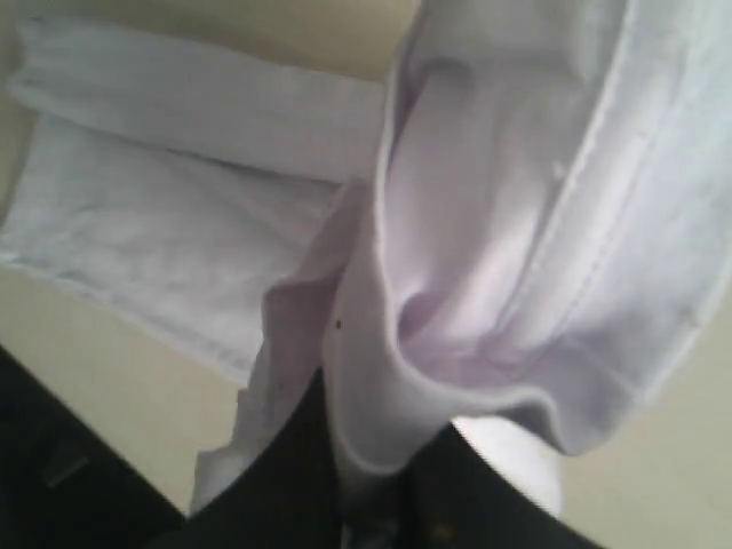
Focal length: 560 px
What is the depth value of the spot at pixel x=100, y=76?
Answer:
39.7 cm.
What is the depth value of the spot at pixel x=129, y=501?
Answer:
38.5 cm.
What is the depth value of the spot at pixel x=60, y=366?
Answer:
41.3 cm.
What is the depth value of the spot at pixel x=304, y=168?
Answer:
34.9 cm.
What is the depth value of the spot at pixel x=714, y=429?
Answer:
27.9 cm.
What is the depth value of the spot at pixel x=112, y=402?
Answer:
40.0 cm.
